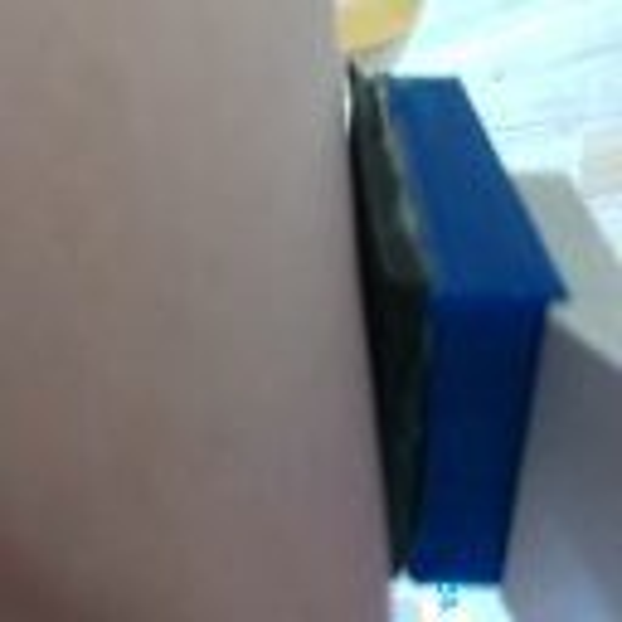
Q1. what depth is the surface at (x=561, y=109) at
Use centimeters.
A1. 37.3 cm

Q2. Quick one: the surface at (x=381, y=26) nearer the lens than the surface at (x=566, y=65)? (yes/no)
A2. yes

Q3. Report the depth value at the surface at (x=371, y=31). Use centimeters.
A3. 30.6 cm

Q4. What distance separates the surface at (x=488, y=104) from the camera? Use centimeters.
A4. 37.2 cm

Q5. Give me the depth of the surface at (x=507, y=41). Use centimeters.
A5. 35.7 cm

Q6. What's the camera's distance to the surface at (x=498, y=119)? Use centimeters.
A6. 37.6 cm

